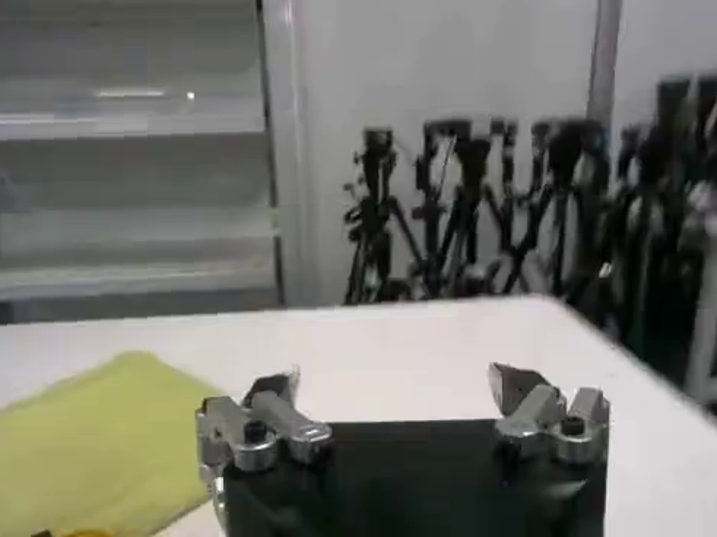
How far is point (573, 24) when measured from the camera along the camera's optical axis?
1.621m

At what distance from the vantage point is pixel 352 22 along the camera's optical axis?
62.27 inches

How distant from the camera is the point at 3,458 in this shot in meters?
0.416

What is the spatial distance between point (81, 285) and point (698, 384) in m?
1.661

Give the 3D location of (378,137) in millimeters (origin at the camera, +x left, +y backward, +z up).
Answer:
(-50, -1154, 310)

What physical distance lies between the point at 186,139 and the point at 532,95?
116.1 cm

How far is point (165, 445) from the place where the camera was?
417 millimetres

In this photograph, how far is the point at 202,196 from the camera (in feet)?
4.936

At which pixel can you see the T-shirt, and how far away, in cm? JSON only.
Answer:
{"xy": [76, 439], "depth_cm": 43.3}

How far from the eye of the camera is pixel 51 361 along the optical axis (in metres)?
0.604

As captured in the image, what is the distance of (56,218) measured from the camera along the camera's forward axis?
1.501 m

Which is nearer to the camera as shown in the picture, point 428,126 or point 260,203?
point 428,126

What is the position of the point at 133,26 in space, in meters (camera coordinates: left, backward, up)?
(0.641, -1.425, 0.690)

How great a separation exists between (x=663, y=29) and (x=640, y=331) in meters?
1.102

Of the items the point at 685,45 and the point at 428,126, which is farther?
the point at 685,45

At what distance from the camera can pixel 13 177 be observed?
4.824 feet

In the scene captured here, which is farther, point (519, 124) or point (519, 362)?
point (519, 124)

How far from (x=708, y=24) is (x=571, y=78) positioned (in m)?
0.517
